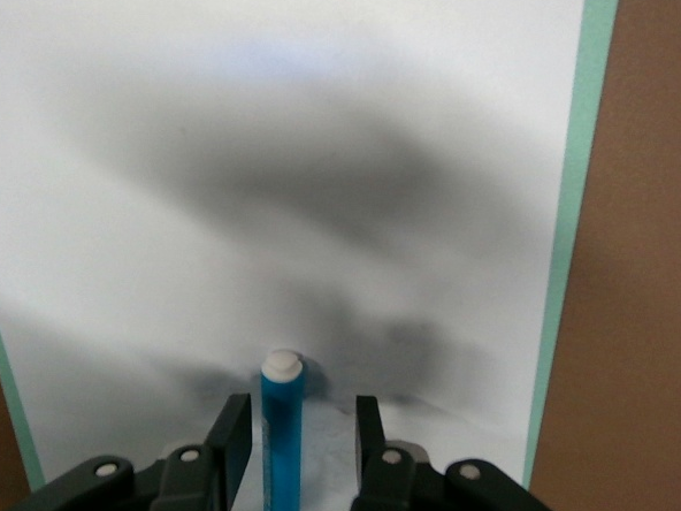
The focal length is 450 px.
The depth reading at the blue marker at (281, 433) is 165 mm.
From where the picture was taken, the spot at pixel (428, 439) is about 181 mm away.
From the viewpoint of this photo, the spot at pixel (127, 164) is 151 mm away.
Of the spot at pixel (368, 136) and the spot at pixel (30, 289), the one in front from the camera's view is the spot at pixel (368, 136).
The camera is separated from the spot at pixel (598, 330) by 164 mm.
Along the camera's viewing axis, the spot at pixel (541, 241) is 154 mm out.
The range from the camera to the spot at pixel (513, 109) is 141 mm.
